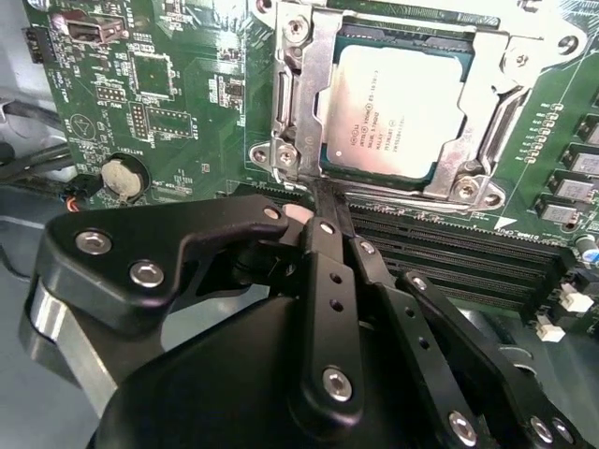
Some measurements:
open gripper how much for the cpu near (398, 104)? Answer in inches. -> Roughly 1.8 inches.
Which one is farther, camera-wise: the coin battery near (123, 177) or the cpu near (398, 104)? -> The coin battery is the more distant one.
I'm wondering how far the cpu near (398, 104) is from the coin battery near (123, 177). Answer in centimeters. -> Approximately 12.7 centimeters.
